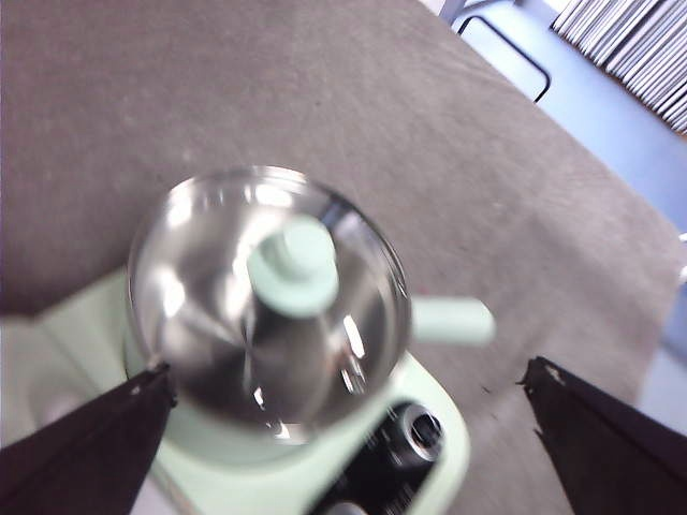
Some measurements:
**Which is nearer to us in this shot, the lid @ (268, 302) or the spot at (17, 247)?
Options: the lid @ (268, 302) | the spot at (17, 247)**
the lid @ (268, 302)

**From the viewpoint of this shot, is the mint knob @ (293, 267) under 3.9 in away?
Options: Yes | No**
No

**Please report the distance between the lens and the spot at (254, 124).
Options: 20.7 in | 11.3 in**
20.7 in

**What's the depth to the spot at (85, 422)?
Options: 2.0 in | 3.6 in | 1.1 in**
3.6 in

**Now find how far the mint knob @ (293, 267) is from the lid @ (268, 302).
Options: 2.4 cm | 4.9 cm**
2.4 cm

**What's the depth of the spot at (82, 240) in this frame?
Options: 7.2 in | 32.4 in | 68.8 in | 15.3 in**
15.3 in

